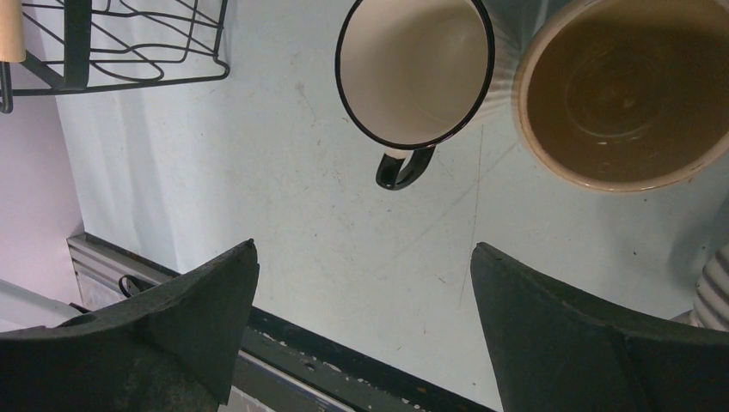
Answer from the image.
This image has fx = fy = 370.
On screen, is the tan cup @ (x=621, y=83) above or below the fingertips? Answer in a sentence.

In the image, the tan cup @ (x=621, y=83) is above the fingertips.

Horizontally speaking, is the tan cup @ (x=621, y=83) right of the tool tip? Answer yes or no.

Yes.

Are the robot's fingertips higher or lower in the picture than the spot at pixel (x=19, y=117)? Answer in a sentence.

The robot's fingertips are lower in the picture.

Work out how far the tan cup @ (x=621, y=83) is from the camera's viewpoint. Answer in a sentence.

I'd estimate 22 centimeters.

